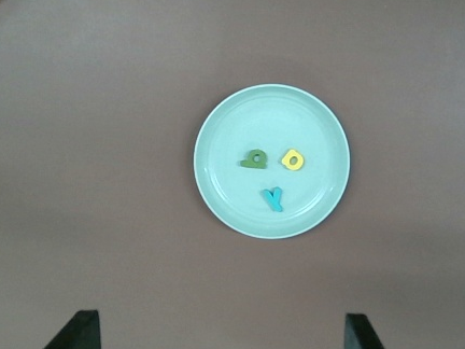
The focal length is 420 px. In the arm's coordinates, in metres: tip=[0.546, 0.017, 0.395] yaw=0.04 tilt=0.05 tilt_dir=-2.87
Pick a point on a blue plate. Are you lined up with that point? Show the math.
Blue plate: pixel (280, 200)
Spot straight below the gripper: (255, 178)
Gap right in the picture ≈ 0.033 m
Gap up in the picture ≈ -0.030 m
Picture right, in the arm's axes = (cos(yaw), sin(yaw)) = (cos(0.04), sin(0.04)) = (0.999, 0.040)
Picture up, in the arm's axes = (-sin(yaw), cos(yaw)) = (-0.040, 0.999)
Move = gap right · picture right + gap up · picture up = 0.033 · (0.999, 0.040) + (-0.030) · (-0.040, 0.999) = (0.034, -0.029) m
New position = tip + move = (0.546, 0.017) + (0.034, -0.029) = (0.580, -0.012) m
Length of the move = √(0.034² + (-0.029)²) = 0.045 m
Lined up (within 0.02 m)? 0.045 ≥ 0.02, so no
